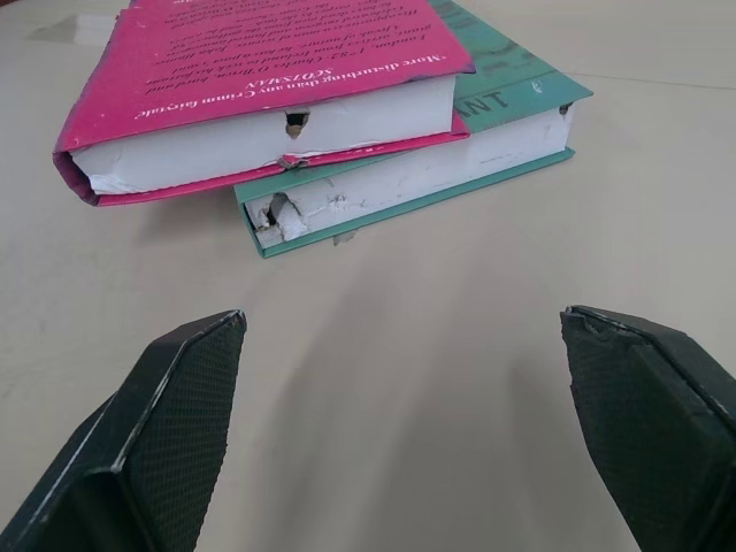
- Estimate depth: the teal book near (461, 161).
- 19.4 cm.
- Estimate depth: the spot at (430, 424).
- 12.7 cm.
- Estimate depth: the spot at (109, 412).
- 6.2 cm.
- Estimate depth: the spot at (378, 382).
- 13.9 cm.
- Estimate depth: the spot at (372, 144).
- 17.5 cm.
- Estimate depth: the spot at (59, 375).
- 15.7 cm.
